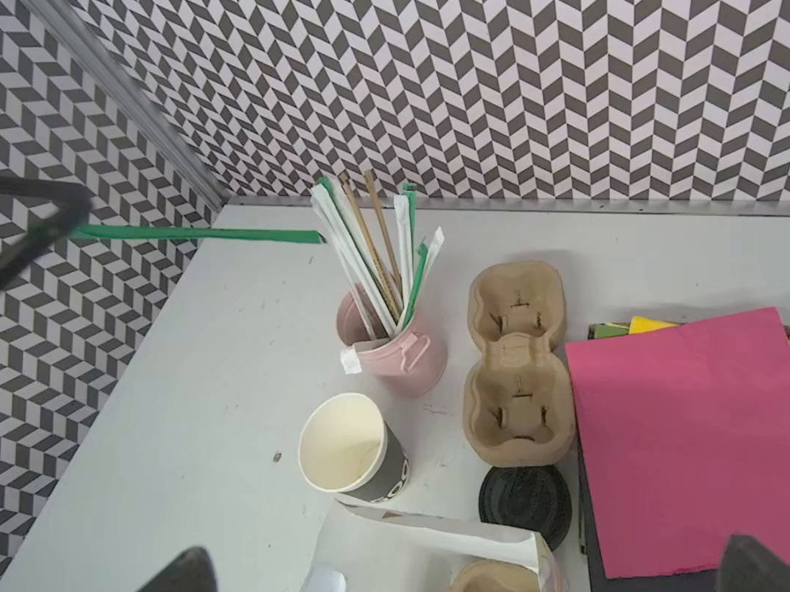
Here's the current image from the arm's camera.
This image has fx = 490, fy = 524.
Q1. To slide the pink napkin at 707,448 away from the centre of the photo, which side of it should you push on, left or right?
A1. left

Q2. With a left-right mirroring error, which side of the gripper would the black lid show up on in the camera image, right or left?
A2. left

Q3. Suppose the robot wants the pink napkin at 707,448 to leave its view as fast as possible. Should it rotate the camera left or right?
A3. left

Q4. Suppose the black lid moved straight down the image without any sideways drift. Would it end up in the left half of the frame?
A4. no

